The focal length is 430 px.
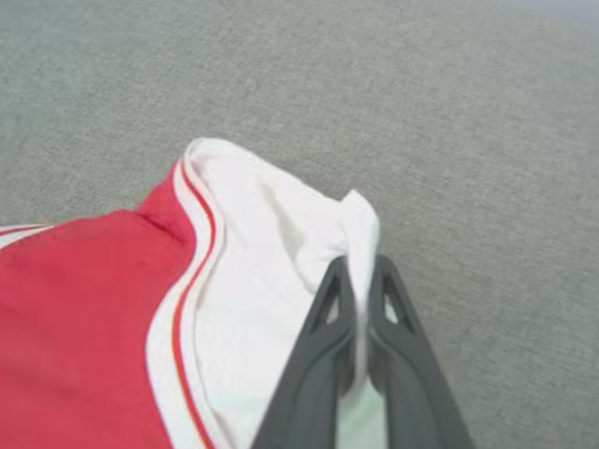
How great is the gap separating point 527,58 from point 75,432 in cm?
30.2

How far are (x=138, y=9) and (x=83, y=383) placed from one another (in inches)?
8.83

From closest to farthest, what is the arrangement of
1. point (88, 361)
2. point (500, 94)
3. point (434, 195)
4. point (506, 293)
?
point (88, 361)
point (506, 293)
point (434, 195)
point (500, 94)

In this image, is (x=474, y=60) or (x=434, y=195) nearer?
(x=434, y=195)

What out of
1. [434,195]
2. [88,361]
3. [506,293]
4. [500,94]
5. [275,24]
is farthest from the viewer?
[275,24]

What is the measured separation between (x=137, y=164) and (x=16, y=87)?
9.3 centimetres

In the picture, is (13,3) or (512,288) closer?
(512,288)

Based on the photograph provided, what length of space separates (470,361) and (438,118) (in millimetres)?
132

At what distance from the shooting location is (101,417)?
6.55 inches

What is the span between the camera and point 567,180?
0.214m

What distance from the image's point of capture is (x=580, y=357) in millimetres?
182

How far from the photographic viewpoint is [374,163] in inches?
8.85

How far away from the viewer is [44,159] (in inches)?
9.61

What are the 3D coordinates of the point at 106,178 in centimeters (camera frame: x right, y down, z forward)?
(-10.0, -2.4, 23.6)

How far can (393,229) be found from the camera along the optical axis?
21.1 centimetres

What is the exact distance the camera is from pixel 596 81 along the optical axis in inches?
9.44

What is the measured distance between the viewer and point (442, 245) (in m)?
0.206

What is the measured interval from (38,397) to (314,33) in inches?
9.21

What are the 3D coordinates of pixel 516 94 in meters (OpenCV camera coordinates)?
(0.127, -0.077, 0.237)

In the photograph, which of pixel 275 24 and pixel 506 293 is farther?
pixel 275 24

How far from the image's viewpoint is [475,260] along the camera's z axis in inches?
7.94

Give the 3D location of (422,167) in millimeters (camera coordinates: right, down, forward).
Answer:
(66, -31, 222)

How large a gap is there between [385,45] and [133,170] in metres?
0.161
